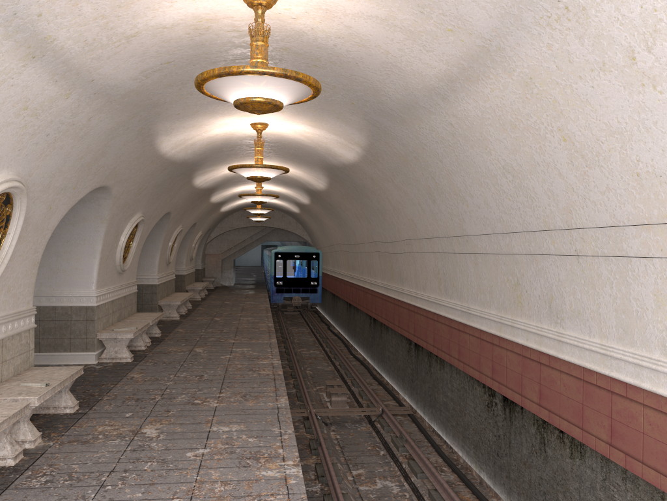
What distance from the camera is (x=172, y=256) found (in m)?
17.7

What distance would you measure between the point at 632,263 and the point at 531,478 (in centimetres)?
307

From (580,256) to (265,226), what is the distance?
24.7 m

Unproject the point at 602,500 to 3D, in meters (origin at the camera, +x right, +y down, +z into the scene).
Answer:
(2.31, 2.15, 4.96)

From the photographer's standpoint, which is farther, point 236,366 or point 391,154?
point 236,366

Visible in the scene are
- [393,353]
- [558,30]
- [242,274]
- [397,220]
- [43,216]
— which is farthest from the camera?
[242,274]

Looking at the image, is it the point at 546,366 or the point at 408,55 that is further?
the point at 546,366

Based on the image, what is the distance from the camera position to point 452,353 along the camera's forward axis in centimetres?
855

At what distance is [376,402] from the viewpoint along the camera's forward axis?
1085 cm

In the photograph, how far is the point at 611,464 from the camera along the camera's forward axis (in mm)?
4843

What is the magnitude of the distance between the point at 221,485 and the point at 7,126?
3503 millimetres

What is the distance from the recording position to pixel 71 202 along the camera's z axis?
7.44 metres

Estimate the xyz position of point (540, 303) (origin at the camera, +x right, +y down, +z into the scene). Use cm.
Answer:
(209, 53, 584)

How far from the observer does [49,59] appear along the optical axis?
14.8 ft

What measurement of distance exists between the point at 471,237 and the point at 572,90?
11.6ft

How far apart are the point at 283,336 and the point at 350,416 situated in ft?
28.7

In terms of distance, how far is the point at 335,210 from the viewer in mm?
16258

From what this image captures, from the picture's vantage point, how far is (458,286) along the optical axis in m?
8.22

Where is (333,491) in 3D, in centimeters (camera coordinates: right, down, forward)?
(0, 288, 691)

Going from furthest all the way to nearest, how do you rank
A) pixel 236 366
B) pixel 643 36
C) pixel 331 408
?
pixel 331 408 > pixel 236 366 > pixel 643 36

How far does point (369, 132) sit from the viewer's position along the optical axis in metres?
8.01

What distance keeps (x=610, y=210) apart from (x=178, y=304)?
1330cm

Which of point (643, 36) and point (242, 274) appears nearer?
point (643, 36)
